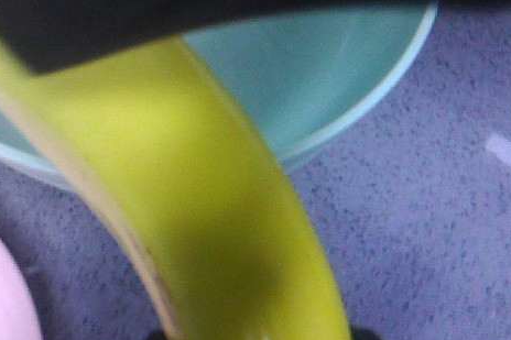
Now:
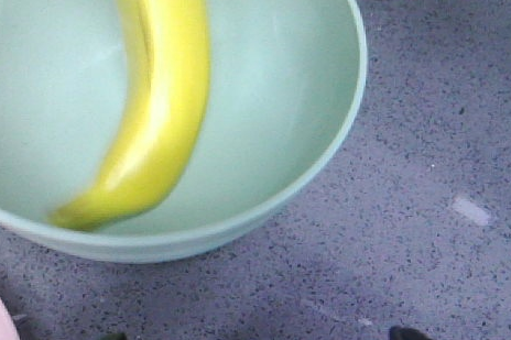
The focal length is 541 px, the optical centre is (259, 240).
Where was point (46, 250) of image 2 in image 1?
[60, 193]
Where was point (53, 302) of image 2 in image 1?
[69, 252]
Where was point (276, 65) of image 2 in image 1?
out of view
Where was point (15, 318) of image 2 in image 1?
[27, 270]
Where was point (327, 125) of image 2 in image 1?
[390, 37]
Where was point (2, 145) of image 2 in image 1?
hidden
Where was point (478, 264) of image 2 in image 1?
out of view
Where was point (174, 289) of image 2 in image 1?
hidden
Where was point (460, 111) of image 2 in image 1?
out of view
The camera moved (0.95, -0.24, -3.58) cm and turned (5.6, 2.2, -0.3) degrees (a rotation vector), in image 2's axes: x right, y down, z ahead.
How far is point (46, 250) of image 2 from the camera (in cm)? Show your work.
Same point in image 1: (60, 193)
Lens distortion: small
Without the rotation = (60, 193) rotated by (-5.6, -2.2, 0.3) degrees = (37, 245)
Disparity in x = 37 - 46 = -9 px, too small to triangulate
Depth ~ 27.5 cm
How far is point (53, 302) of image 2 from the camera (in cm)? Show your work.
Same point in image 1: (69, 252)
Lens distortion: small
Without the rotation = (69, 252) rotated by (-5.6, -2.2, 0.3) degrees = (44, 305)
Disparity in x = 44 - 53 = -9 px, too small to triangulate
Depth ~ 26.6 cm
